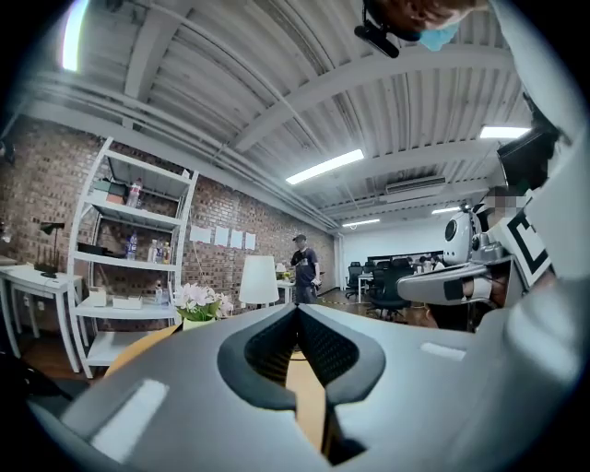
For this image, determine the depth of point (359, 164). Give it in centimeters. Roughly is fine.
Close to 224 centimeters.
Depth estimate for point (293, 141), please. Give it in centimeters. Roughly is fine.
195 centimeters.
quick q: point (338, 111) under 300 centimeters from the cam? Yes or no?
Yes.
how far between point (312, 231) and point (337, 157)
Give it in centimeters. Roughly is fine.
It comes to 298 centimeters.
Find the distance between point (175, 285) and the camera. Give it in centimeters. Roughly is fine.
About 94 centimeters.
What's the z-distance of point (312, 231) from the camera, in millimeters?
I'd say 4379 millimeters.
